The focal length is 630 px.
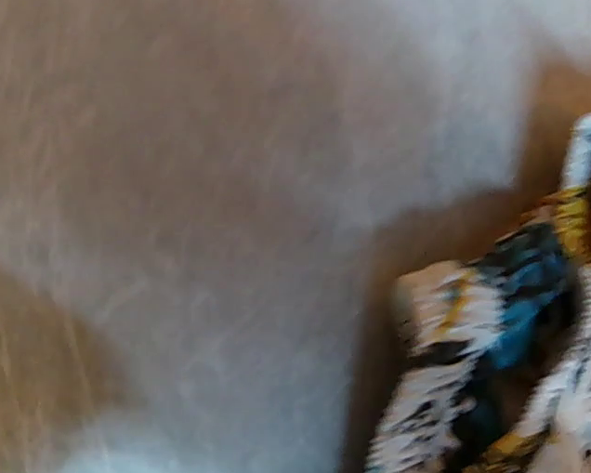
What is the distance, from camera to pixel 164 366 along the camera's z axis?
0.12m

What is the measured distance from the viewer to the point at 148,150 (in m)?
0.12

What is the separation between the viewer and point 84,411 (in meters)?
0.11

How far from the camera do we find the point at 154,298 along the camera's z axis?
0.12 meters

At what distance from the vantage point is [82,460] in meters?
0.11

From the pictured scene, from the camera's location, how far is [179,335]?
0.12 m

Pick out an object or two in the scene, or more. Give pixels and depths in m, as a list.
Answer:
- printed garment (566, 343): 0.145 m

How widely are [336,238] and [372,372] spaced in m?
0.04

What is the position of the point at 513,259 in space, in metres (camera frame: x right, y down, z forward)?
(0.052, 0.006, 0.143)

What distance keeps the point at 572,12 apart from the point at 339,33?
0.347 feet

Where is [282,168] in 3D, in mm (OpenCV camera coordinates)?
(-3, -15, 135)

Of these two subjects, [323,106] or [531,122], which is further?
[531,122]

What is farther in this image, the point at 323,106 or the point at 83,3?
the point at 323,106

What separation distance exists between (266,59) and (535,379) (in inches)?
3.97

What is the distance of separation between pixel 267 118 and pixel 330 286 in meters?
0.04

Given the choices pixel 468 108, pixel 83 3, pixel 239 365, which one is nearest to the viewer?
pixel 83 3

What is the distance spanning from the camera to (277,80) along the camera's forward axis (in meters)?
0.13

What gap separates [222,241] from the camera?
12.9 cm
